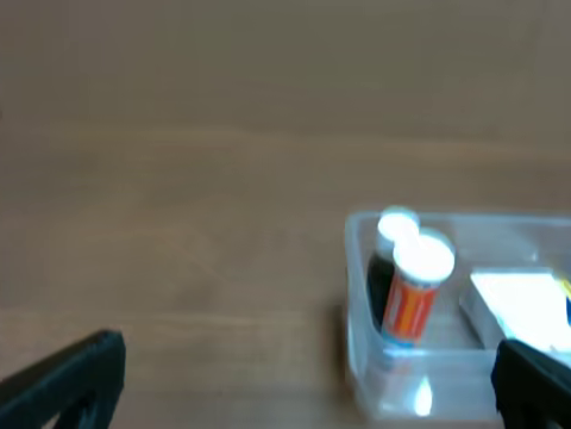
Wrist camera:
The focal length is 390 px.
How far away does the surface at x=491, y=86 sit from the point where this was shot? 60 cm
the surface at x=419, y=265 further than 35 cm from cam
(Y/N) N
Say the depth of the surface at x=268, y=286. 37 cm
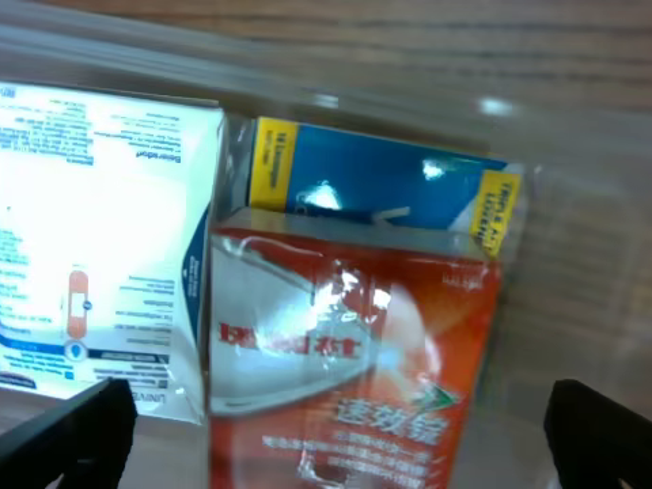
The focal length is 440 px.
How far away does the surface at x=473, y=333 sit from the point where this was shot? 11 cm
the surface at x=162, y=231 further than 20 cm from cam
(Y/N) N
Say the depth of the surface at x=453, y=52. 16 cm
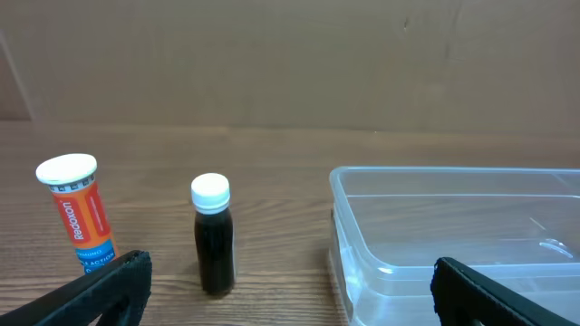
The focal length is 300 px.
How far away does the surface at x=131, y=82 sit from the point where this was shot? 55 cm
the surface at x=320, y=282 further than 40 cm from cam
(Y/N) N
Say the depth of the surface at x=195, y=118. 60 cm
